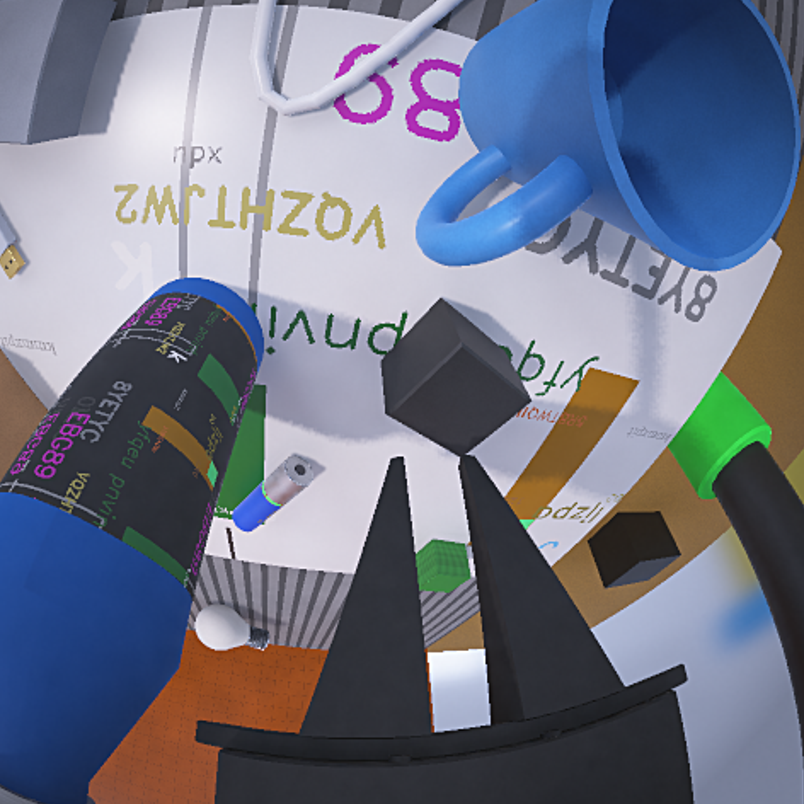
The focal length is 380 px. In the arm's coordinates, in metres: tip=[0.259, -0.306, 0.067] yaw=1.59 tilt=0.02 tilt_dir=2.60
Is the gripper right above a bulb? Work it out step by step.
Bulb: at (227, 629)
Where the gripper would land: (427, 438)
Gap right in the picture ≈ -0.169 m
Gap up in the picture ≈ -0.287 m
Picture right, in the arm's axes = (cos(yaw), sin(yaw)) = (cos(1.59), sin(1.59)) = (-0.019, 1.000)
Picture up, in the arm's axes = (-sin(yaw), cos(yaw)) = (-1.000, -0.019)
Move = gap right × picture right + gap up × picture up = -0.169 × (-0.019, 1.000) + (-0.287) × (-1.000, -0.019) = (0.290, -0.164) m
Goal = tip + move = (0.259, -0.306) + (0.290, -0.164) = (0.549, -0.470) m
Distance to move = √(0.290² + (-0.164)²) = 0.333 m
Lined up (within 0.02 m)? 0.333 ≥ 0.02, so no
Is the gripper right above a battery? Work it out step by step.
Battery: at (273, 493)
Where the gripper would land: (427, 438)
Gap right in the picture ≈ -0.072 m
Gap up in the picture ≈ -0.059 m
Picture right, in the arm's axes = (cos(yaw), sin(yaw)) = (cos(1.59), sin(1.59)) = (-0.019, 1.000)
Picture up, in the arm's axes = (-sin(yaw), cos(yaw)) = (-1.000, -0.019)
Move = gap right × picture right + gap up × picture up = -0.072 × (-0.019, 1.000) + (-0.059) × (-1.000, -0.019) = (0.060, -0.071) m
Goal = tip + move = (0.259, -0.306) + (0.060, -0.071) = (0.319, -0.377) m
Distance to move = √(0.060² + (-0.071)²) = 0.093 m
Lined up (within 0.02 m)? 0.093 ≥ 0.02, so no
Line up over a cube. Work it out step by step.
Cube: at (442, 566)
Where the gripper would land: (427, 438)
Gap right in the picture ≈ 0.029 m
Gap up in the picture ≈ -0.143 m
Picture right, in the arm's axes = (cos(yaw), sin(yaw)) = (cos(1.59), sin(1.59)) = (-0.019, 1.000)
Picture up, in the arm's axes = (-sin(yaw), cos(yaw)) = (-1.000, -0.019)
Move = gap right × picture right + gap up × picture up = 0.029 × (-0.019, 1.000) + (-0.143) × (-1.000, -0.019) = (0.142, 0.032) m
Goal = tip + move = (0.259, -0.306) + (0.142, 0.032) = (0.401, -0.274) m
Distance to move = √(0.142² + 0.032²) = 0.146 m
Already lined up (within 0.02 m)? 0.146 ≥ 0.02, so no
